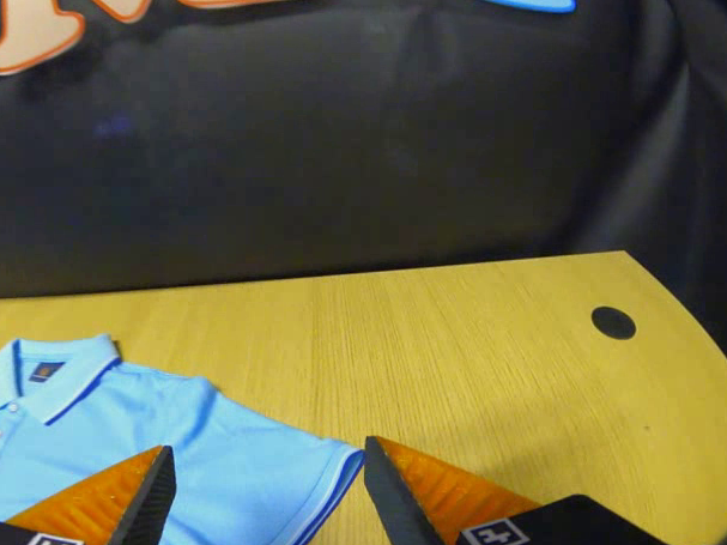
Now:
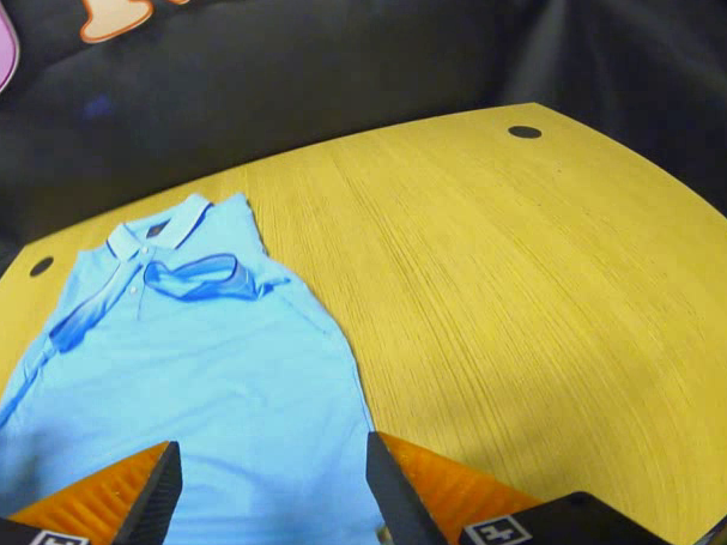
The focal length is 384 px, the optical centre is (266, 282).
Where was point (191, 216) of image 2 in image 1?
[86, 372]
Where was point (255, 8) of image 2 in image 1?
[247, 40]
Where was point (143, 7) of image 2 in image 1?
[72, 24]
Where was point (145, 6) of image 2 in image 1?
[75, 23]
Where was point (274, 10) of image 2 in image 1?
[279, 45]
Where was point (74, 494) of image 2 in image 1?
on the gripper
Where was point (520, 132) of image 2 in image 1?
[610, 314]
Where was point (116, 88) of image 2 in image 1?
[32, 142]
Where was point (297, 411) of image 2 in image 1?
out of view
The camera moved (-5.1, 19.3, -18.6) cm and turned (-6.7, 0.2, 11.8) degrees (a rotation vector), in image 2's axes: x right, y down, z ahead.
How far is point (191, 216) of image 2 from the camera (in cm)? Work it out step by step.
Same point in image 1: (86, 372)
Lens distortion: too large to triangulate
Depth by eye ~ 51.3 cm
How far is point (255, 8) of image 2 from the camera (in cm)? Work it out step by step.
Same point in image 1: (247, 40)
Lens distortion: too large to triangulate
Depth by eye ~ 43.7 cm
